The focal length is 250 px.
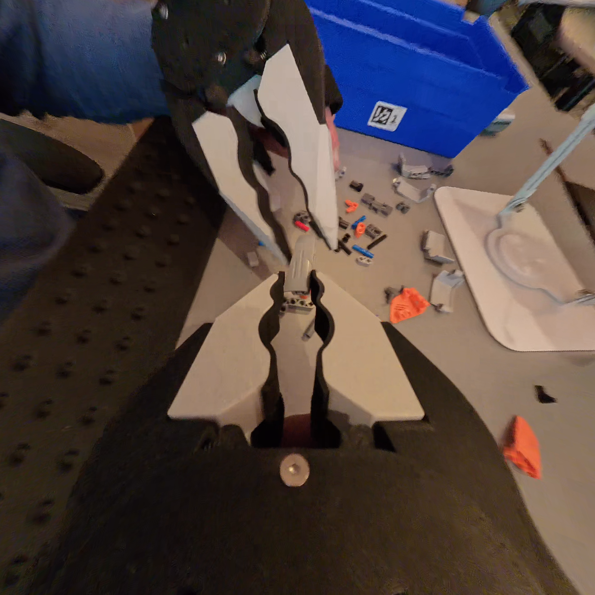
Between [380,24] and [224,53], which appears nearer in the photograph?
[224,53]

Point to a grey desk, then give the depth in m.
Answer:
[459,366], 0.230 m

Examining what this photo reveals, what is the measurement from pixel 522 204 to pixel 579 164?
315mm

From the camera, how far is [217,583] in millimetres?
37

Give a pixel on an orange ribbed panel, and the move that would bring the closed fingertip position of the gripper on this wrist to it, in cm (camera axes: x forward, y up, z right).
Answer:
(407, 304), offset (9.3, -2.2, 10.8)

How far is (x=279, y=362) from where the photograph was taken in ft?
0.650

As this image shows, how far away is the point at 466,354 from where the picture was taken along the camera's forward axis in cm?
23.6

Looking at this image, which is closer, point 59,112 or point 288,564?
point 288,564

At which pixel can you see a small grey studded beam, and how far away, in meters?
(296, 302), 0.215 meters

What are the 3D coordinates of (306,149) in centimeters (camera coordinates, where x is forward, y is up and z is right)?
(13.3, 7.8, 0.5)

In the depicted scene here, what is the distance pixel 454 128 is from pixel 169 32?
1.173ft

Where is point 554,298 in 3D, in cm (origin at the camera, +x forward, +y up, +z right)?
(28.6, -0.1, 29.5)

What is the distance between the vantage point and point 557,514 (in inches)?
7.50

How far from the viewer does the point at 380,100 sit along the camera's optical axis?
31.6cm

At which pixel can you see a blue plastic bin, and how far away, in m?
[418,74], 0.285 m

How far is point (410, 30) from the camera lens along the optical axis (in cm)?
39.7

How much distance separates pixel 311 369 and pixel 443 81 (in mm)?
359

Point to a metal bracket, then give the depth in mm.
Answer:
(444, 291), 261 mm

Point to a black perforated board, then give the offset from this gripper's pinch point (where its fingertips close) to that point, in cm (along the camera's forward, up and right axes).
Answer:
(112, 289), offset (2.2, -1.0, -13.0)

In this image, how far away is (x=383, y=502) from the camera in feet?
0.148

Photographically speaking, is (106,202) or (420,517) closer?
(420,517)

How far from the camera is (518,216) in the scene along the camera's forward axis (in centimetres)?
34.2

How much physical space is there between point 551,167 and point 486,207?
73 millimetres
